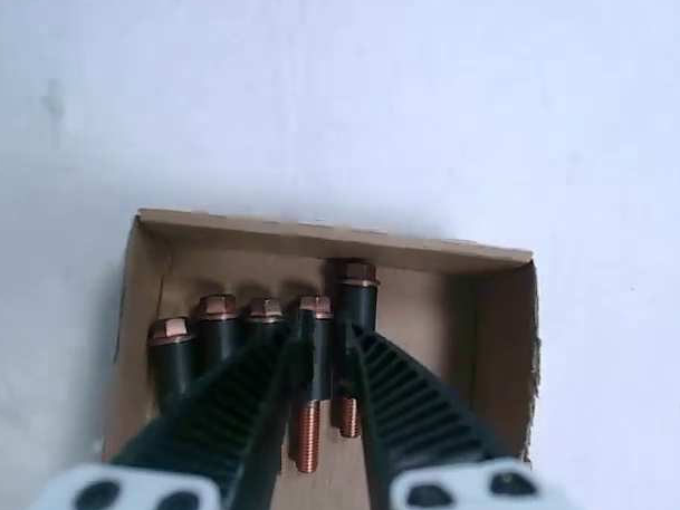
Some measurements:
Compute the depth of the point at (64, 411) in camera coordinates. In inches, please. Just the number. 8.2
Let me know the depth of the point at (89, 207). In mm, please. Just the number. 217
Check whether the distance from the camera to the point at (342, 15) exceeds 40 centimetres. No
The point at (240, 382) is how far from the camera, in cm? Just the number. 10.7
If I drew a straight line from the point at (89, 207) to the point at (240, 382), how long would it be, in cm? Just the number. 14.8
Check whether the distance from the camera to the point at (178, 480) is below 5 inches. Yes
